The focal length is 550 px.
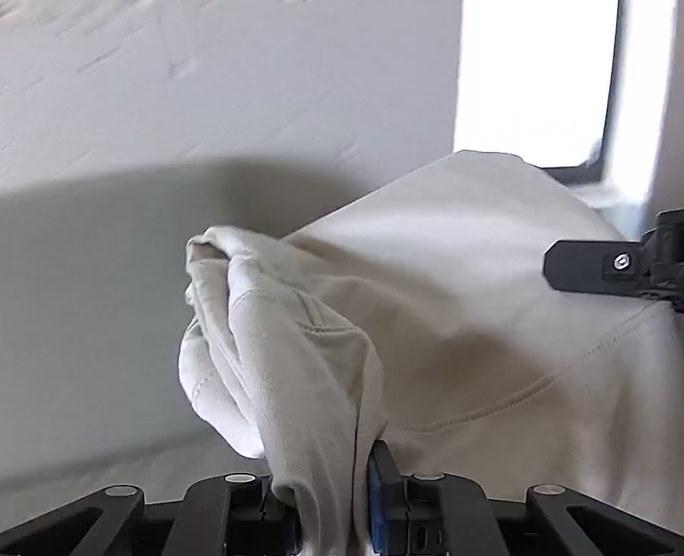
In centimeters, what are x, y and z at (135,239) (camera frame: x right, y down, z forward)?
(-21.0, -4.2, 53.4)

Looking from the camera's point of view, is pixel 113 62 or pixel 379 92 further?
pixel 379 92

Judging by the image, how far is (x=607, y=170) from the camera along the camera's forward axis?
105.8cm

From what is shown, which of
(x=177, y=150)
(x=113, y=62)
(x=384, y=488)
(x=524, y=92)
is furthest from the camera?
(x=524, y=92)

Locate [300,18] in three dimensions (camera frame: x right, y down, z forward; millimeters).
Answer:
(-50, -314, 615)

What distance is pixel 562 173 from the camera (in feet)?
3.40

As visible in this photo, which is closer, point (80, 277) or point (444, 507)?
point (444, 507)

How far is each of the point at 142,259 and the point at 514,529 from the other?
1.672ft

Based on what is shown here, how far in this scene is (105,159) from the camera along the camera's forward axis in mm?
587

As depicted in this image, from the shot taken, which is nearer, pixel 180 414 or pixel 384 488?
pixel 384 488

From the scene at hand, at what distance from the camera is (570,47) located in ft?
2.94

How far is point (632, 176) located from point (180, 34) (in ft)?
2.95

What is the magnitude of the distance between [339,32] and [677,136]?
780 mm

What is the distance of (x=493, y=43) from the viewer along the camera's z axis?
2.706 feet

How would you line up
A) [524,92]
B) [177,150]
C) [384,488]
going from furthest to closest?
[524,92], [177,150], [384,488]

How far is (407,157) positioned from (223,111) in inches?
10.34

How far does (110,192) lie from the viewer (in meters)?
0.53

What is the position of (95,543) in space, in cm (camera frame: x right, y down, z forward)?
(-3.8, 4.0, 7.2)

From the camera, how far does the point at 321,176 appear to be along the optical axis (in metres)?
0.71

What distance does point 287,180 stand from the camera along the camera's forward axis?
69.3 cm

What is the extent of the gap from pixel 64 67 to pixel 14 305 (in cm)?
26.5

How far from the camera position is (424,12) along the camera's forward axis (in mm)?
672

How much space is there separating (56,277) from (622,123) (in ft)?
3.42
